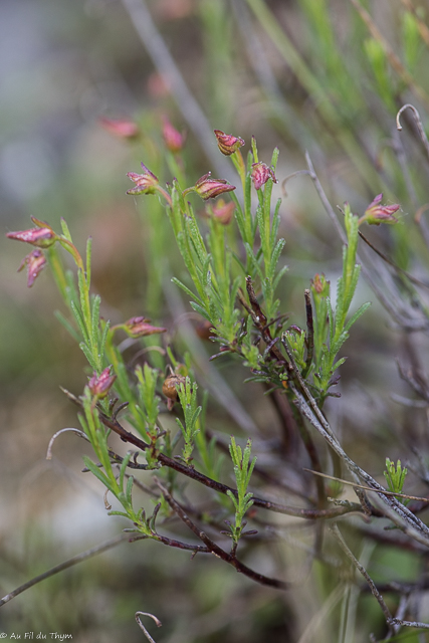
Measured in 3D, the distance from the pink flower bud at (x=35, y=236) to the thin bare branch at (x=217, y=548) is 7 cm.
The distance between the lens and the point at (x=219, y=287) is 15 cm.
From the lens, the leafy green sprig at (x=241, y=489) is about 15 cm away.
